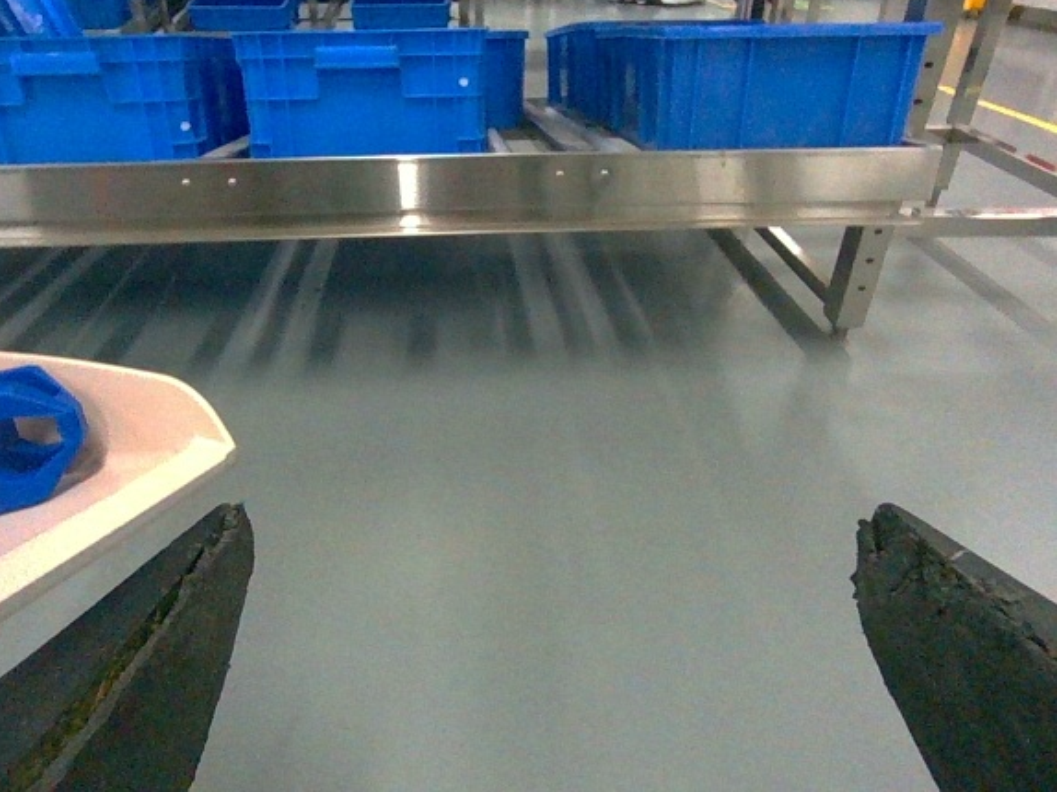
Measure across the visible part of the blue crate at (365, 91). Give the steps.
Actual size ≈ 29.4 cm
Edges: (247, 95), (482, 89)
Size in the image = √((482 − 247)² + (95 − 89)²) = 235 px
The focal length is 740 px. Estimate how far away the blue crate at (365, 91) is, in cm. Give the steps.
Distance from the camera = focal length × actual size ÷ size in the image = 740 × 29.4 ÷ 235 = 92.6 cm
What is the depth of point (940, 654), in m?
0.081
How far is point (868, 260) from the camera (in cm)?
116.4
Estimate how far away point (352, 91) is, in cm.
92.4
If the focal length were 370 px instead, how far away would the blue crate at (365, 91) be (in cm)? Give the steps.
Distance from the camera = focal length × actual size ÷ size in the image = 370 × 29.4 ÷ 235 = 46.3 cm
